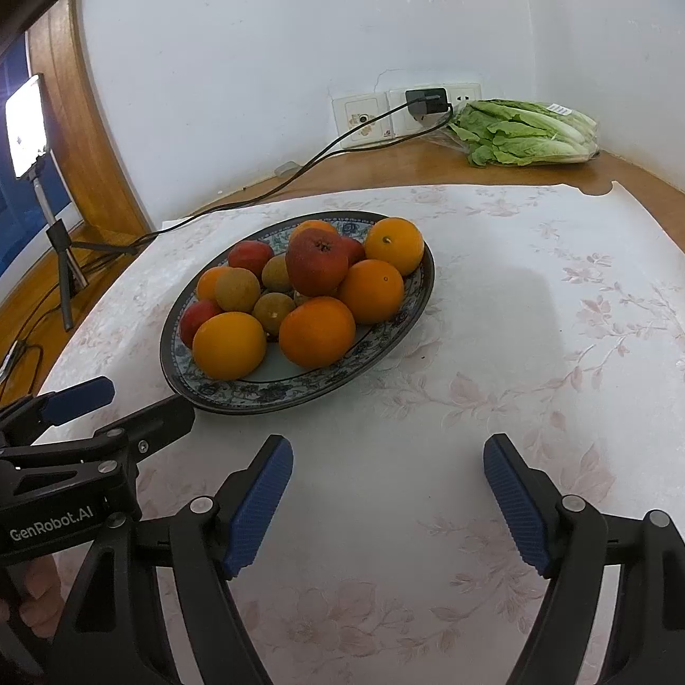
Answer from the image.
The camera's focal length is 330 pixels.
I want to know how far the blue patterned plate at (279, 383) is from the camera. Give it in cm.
15.1 cm
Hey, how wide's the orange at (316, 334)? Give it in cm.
3.5 cm
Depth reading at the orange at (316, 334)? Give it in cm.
13.6 cm
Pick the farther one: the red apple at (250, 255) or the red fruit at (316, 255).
The red apple
